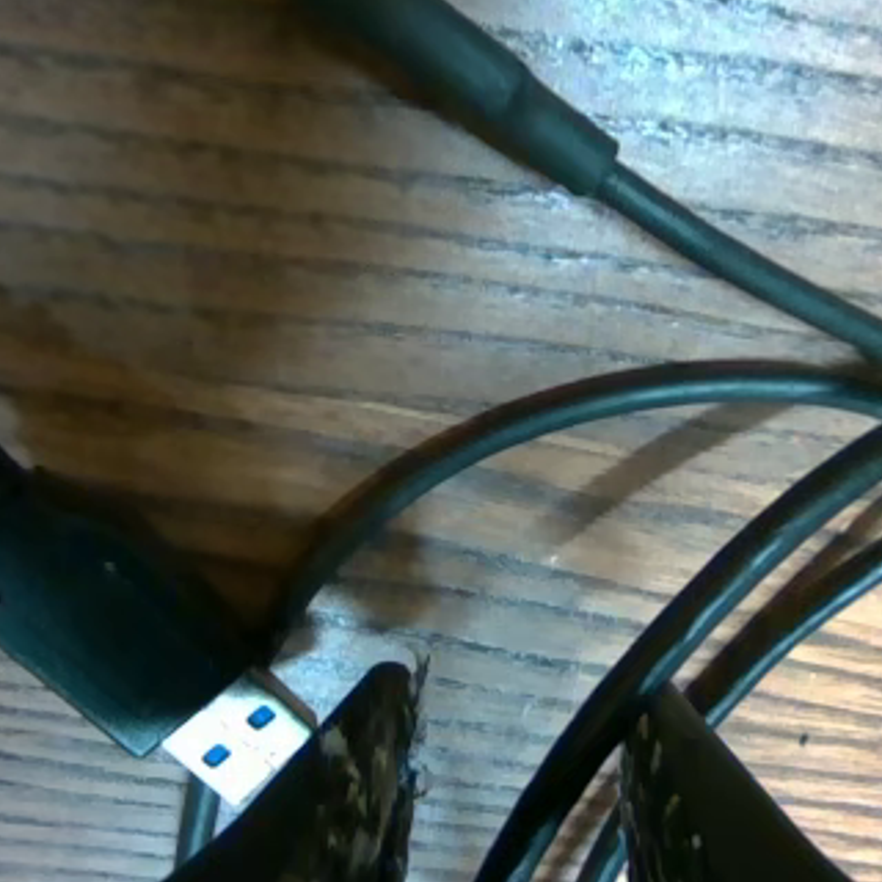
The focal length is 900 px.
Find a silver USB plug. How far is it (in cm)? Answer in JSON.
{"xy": [249, 729], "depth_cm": 9.5}
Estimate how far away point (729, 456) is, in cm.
10.6
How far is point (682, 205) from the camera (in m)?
0.094
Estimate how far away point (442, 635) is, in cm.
10.8
